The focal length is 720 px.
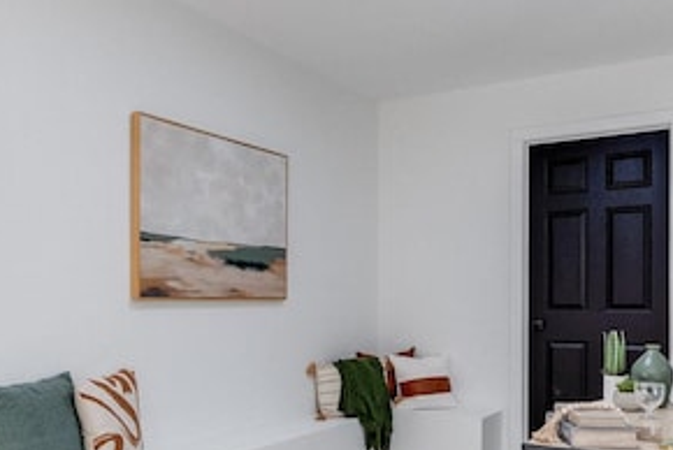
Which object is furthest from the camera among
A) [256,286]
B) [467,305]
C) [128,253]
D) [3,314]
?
[467,305]

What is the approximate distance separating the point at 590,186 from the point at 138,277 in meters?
2.73

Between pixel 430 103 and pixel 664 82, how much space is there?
144 cm

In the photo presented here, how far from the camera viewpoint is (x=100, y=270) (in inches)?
117

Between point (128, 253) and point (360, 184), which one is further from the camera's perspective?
point (360, 184)

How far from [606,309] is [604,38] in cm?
152

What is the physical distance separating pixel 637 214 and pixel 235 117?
2.35 m

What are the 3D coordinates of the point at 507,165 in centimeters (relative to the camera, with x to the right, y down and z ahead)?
(106, -35, 453)

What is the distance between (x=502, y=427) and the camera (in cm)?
436

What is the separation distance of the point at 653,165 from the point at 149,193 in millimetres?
2811

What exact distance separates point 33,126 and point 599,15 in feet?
8.49

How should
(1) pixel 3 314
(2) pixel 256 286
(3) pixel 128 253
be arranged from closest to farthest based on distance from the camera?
1. (1) pixel 3 314
2. (3) pixel 128 253
3. (2) pixel 256 286

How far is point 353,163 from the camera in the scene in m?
4.78

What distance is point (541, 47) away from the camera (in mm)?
3991

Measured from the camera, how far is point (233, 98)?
150 inches

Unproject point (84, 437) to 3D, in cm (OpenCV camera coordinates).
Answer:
(-93, 79, 262)

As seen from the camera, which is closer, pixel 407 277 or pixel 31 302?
pixel 31 302

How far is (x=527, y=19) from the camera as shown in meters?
3.62

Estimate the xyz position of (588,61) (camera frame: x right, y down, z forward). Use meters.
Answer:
(1.44, -0.91, 4.20)

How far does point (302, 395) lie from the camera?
4.09m

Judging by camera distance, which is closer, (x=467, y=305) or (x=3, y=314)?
(x=3, y=314)

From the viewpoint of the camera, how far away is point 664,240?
13.3ft

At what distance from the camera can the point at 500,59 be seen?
4181 mm
